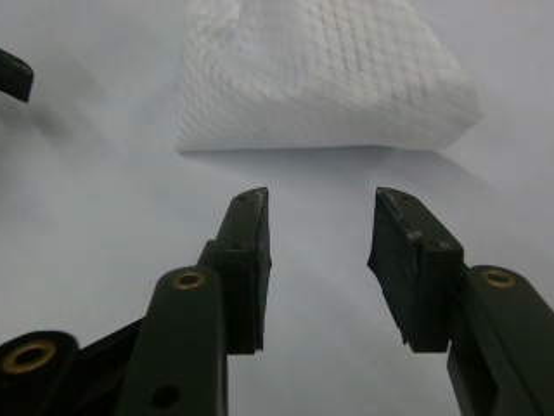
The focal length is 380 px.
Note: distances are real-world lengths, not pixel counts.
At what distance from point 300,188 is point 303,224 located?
0.021m

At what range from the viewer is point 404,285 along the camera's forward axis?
3.32 inches

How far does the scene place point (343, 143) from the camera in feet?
0.576

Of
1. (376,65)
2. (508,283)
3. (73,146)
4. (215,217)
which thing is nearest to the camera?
(508,283)

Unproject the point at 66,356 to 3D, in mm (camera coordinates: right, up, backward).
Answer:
(-33, -24, -61)

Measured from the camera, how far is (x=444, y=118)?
15.2 cm

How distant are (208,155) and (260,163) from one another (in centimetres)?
3.3

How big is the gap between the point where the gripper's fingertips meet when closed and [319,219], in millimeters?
73

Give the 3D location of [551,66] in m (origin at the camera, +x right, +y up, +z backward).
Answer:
(0.150, 0.077, -0.195)

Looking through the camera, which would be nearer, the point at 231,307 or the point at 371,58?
the point at 231,307

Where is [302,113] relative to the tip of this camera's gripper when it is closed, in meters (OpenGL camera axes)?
(-0.005, 0.051, -0.056)

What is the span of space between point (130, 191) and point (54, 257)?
53 mm

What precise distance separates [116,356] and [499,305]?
0.068 meters

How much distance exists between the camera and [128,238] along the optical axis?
205 mm

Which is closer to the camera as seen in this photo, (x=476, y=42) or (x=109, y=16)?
(x=476, y=42)

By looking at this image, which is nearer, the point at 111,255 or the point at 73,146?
the point at 111,255

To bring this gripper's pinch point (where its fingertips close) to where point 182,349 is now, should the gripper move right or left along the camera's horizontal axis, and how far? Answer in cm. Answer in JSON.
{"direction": "left", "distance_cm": 3.0}

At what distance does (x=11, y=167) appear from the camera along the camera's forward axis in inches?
10.05

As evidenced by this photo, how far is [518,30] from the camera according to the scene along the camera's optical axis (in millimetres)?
212

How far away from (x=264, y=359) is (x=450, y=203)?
0.110m

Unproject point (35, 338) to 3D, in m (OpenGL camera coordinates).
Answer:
(-0.040, -0.022, -0.065)

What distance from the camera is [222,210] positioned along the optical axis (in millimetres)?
199

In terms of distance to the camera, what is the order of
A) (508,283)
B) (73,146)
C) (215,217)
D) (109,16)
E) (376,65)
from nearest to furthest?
(508,283) < (376,65) < (215,217) < (73,146) < (109,16)

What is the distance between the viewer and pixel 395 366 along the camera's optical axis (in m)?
0.145

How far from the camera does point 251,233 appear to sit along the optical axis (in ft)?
0.277

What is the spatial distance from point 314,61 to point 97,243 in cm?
14.7

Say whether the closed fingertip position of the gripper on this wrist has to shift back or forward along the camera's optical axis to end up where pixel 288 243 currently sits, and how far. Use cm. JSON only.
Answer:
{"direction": "forward", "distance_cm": 7.0}
